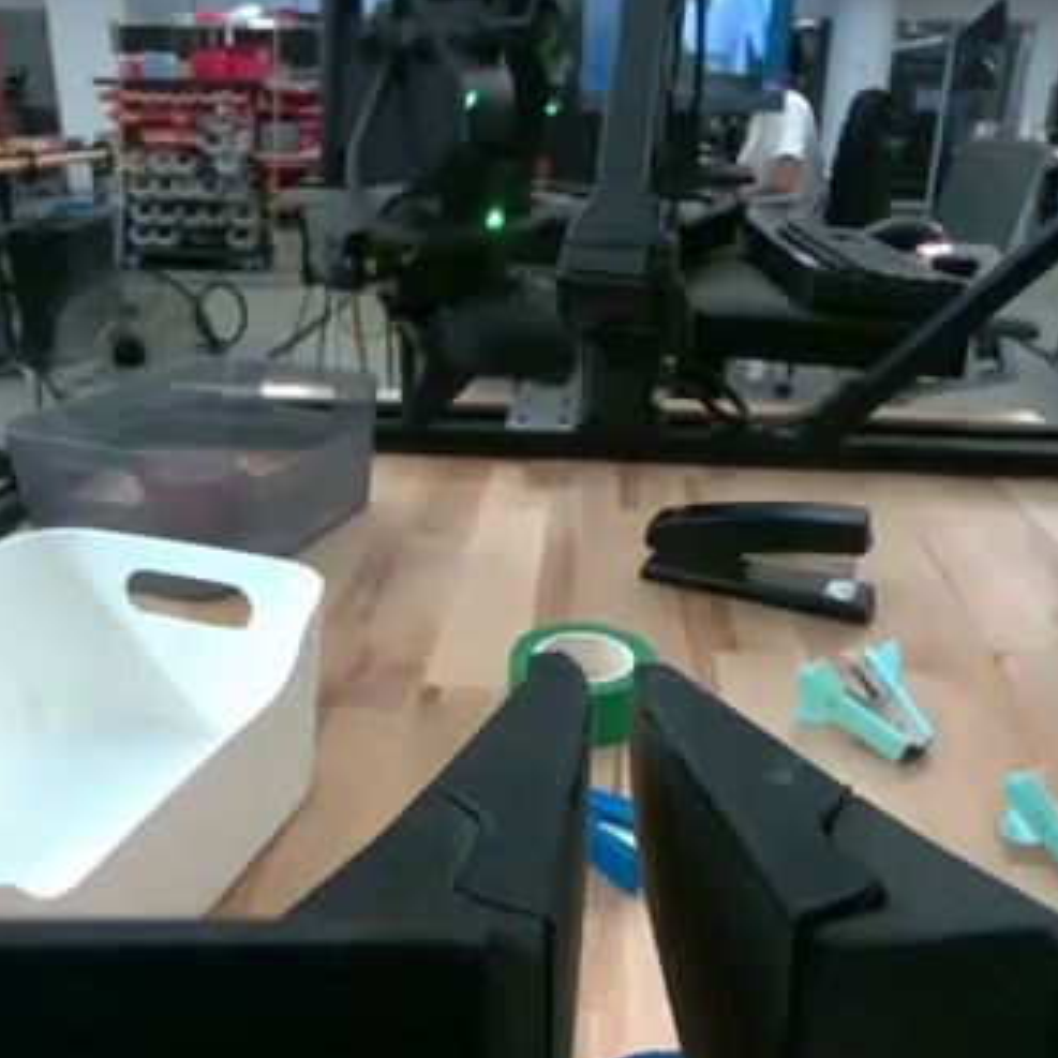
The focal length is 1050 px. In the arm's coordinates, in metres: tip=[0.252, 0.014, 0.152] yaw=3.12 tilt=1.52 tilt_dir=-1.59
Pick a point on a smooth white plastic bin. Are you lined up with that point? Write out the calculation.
Smooth white plastic bin: at (14, 750)
Where the gripper would land if it went straight down: below the image
Error right in the image ≈ -0.198 m
Error up in the image ≈ 0.228 m
Image right, in the arm's axes = (cos(yaw), sin(yaw)) = (cos(3.12), sin(3.12)) = (-1.000, 0.022)
Image up, in the arm's axes = (-sin(yaw), cos(yaw)) = (-0.022, -1.000)
Move = error right × image right + error up × image up = -0.198 × (-1.000, 0.022) + 0.228 × (-0.022, -1.000) = (0.193, -0.232) m
New position = tip + move = (0.252, 0.014) + (0.193, -0.232) = (0.445, -0.218) m
Length of the move = √(0.193² + (-0.232)²) = 0.302 m
Lined up (within 0.02 m)? 0.302 ≥ 0.02, so no
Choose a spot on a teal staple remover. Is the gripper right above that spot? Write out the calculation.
Teal staple remover: at (873, 709)
Where the gripper would land if it went straight down: below the image
Error right in the image ≈ 0.145 m
Error up in the image ≈ 0.292 m
Image right, in the arm's axes = (cos(yaw), sin(yaw)) = (cos(3.12), sin(3.12)) = (-1.000, 0.022)
Image up, in the arm's axes = (-sin(yaw), cos(yaw)) = (-0.022, -1.000)
Move = error right × image right + error up × image up = 0.145 × (-1.000, 0.022) + 0.292 × (-0.022, -1.000) = (-0.151, -0.289) m
New position = tip + move = (0.252, 0.014) + (-0.151, -0.289) = (0.101, -0.275) m
Length of the move = √((-0.151)² + (-0.289)²) = 0.326 m
Lined up (within 0.02 m)? 0.326 ≥ 0.02, so no
